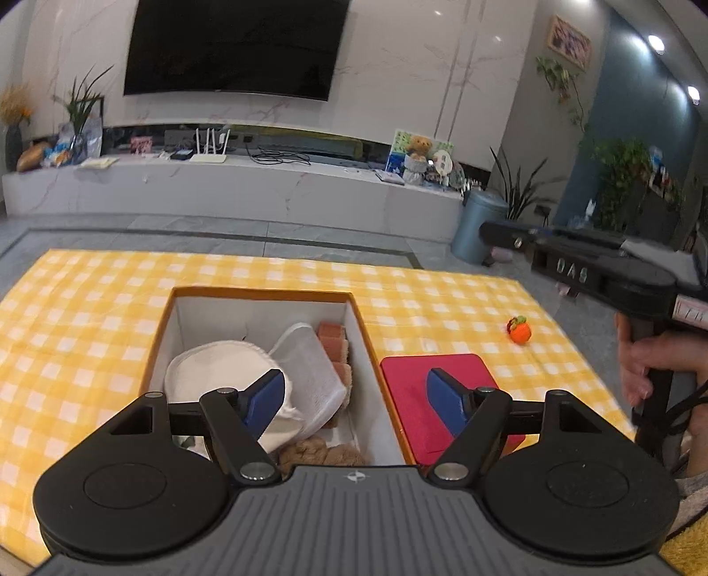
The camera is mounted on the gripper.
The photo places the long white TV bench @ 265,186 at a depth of 5 feet.
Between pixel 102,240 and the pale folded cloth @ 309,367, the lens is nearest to the pale folded cloth @ 309,367.
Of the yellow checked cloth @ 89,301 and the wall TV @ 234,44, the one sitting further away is the wall TV.
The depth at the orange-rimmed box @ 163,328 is 1 foot.
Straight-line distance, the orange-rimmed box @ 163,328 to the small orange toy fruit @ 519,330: 2 feet.
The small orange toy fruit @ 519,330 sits 2 feet from the camera.
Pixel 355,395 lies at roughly 1 foot from the camera.
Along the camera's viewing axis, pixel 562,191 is 7 feet out.
